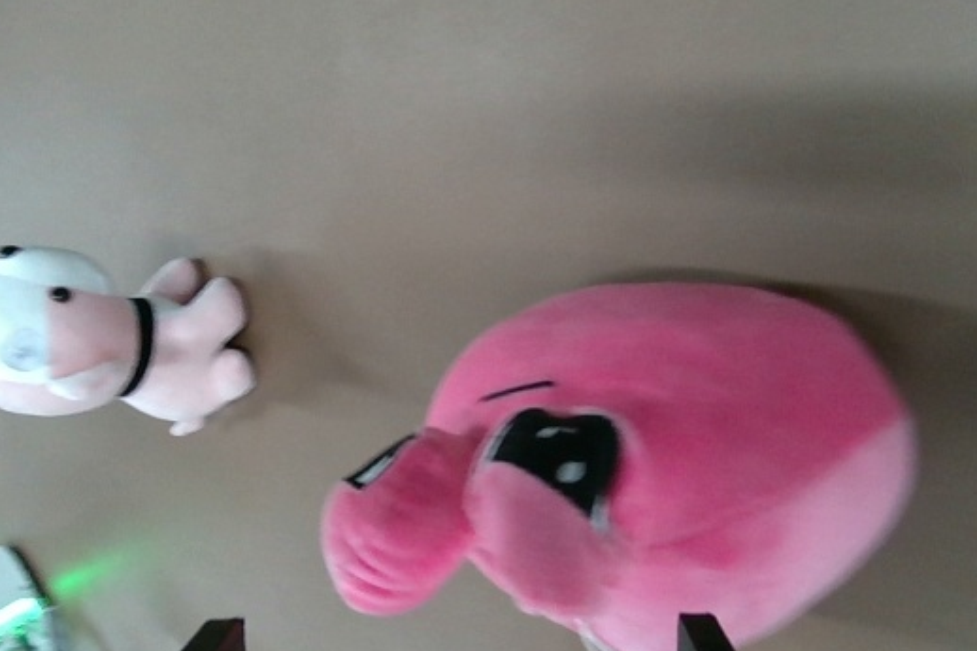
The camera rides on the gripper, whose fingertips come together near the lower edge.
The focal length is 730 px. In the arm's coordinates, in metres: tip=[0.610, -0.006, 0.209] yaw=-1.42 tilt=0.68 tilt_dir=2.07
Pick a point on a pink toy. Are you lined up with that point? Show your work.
Pink toy: pixel (674, 463)
Going straight down, the gripper lands at: (540, 561)
Offset right in the image: about 0.018 m
Offset up in the image: about 0.016 m
Image right, in the arm's axes = (cos(yaw), sin(yaw)) = (cos(-1.42), sin(-1.42)) = (0.150, -0.989)
Image up, in the arm's axes = (-sin(yaw), cos(yaw)) = (0.989, 0.150)
Move = offset right * image right + offset up * image up = 0.018 * (0.150, -0.989) + 0.016 * (0.989, 0.150) = (0.019, -0.015) m
Goal = tip + move = (0.610, -0.006) + (0.019, -0.015) = (0.629, -0.021) m
Length of the move = sqrt(0.019^2 + (-0.015)^2) = 0.024 m
Lined up (within 0.02 m)? 0.024 >= 0.02, so no
